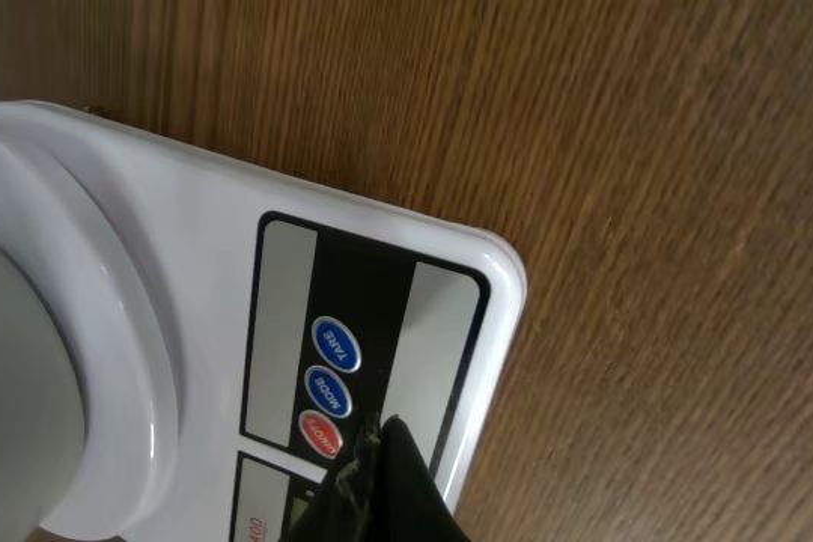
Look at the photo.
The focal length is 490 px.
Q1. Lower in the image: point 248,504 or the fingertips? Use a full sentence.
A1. In the image, point 248,504 appears lower than the fingertips.

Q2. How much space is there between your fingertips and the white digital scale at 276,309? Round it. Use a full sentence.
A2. The straight-line distance between the gripper tips and the white digital scale is 5 centimeters.

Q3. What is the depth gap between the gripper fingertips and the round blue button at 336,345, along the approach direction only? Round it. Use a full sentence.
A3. Along the tool axis, the round blue button at 336,345 sits beyond the tool tip by 3 centimeters.

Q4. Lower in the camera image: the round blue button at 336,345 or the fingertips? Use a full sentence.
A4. The fingertips are lower in the camera image.

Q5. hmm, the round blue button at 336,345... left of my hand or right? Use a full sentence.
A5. To line up with the round blue button at 336,345, the gripper must shift left.

